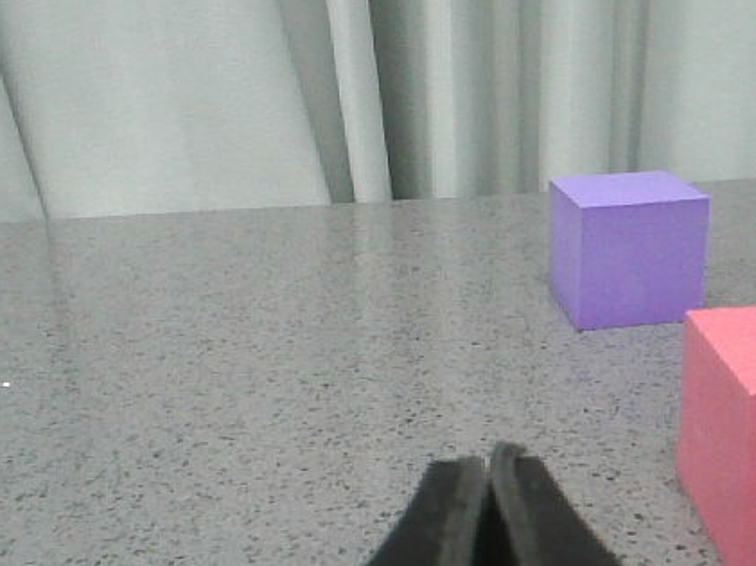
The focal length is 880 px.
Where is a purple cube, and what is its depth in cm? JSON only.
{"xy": [631, 230], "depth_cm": 39.6}
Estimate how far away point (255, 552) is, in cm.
26.2
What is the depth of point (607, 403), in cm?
34.3
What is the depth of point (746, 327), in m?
0.260
